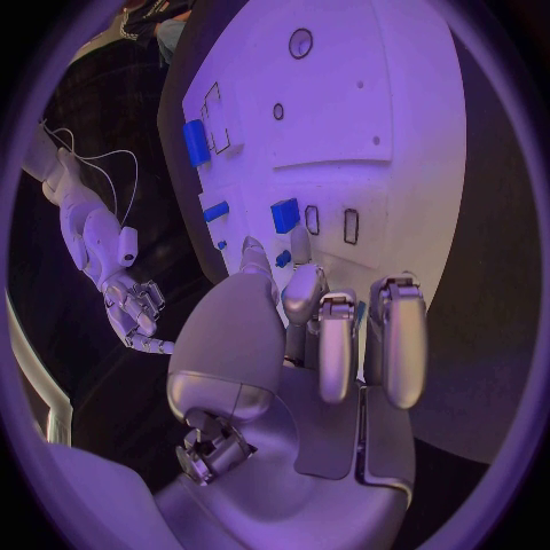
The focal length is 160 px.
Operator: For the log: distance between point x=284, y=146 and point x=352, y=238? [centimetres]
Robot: approximately 9.0 centimetres
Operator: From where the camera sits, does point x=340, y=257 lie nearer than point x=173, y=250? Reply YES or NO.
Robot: YES
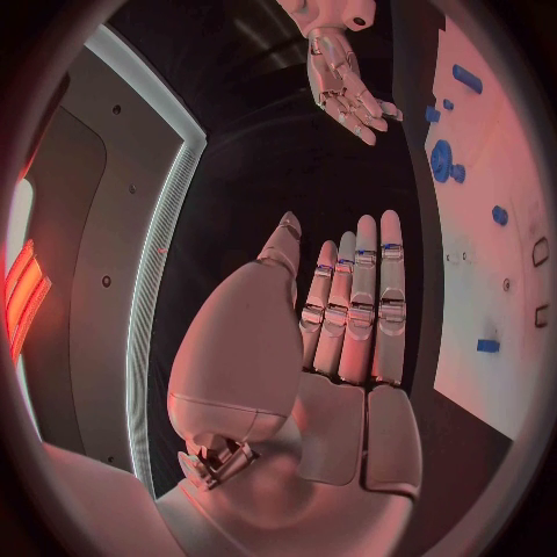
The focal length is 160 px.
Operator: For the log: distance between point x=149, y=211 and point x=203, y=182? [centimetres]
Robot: approximately 47.6 centimetres
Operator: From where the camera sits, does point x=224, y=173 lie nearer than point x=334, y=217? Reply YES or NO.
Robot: NO
